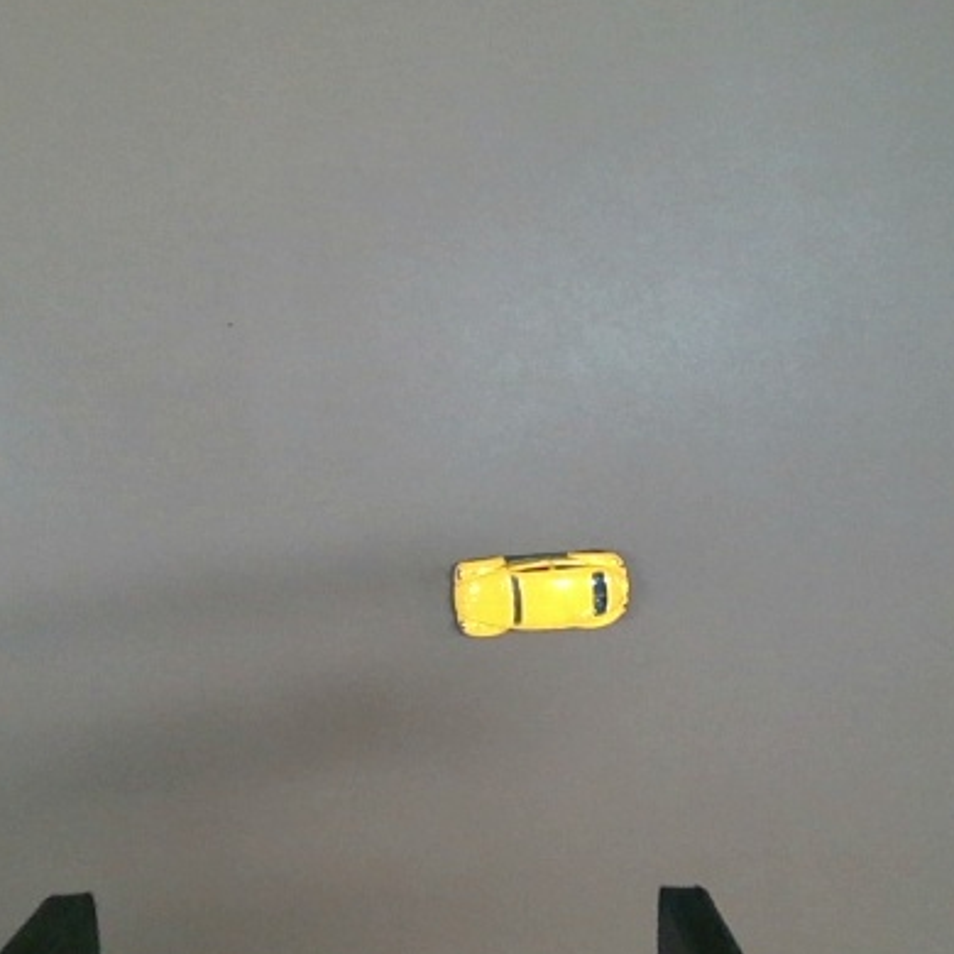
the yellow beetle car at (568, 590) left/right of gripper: right
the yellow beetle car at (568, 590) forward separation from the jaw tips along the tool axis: 16 inches
